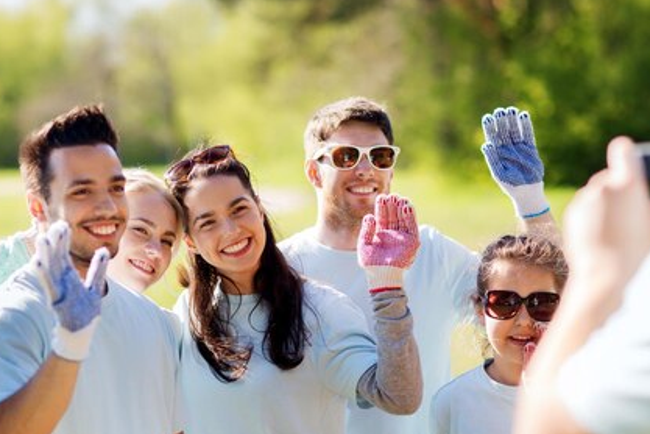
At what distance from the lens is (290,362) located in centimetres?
367

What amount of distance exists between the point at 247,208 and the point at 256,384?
1.72 ft

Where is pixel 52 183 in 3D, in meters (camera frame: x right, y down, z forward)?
(-0.70, -0.09, 3.44)

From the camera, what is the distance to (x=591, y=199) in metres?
1.80

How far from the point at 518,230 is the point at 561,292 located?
0.44 metres

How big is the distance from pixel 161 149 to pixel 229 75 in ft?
25.6

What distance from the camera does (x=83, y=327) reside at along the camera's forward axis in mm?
2852

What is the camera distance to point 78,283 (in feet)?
9.36

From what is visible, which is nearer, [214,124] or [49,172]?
[49,172]

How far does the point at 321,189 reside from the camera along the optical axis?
4560 mm

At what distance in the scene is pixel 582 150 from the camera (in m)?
28.5

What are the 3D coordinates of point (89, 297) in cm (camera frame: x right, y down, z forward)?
(-50, 17, 286)

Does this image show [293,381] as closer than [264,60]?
Yes

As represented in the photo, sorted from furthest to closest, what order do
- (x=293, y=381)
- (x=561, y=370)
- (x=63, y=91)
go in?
(x=63, y=91), (x=293, y=381), (x=561, y=370)

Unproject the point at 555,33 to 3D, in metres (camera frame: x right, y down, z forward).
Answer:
(5.01, -3.98, 29.26)

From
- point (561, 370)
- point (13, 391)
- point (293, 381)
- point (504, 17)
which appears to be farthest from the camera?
point (504, 17)

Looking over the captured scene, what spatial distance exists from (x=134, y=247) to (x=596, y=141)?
24967 millimetres

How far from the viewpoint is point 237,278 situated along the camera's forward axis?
12.7 ft

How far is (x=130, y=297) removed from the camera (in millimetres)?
3450

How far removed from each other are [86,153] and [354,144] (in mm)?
1304

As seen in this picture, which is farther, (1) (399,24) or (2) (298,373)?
(1) (399,24)

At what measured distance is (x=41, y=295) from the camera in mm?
3151

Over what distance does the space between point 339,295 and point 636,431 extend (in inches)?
89.5
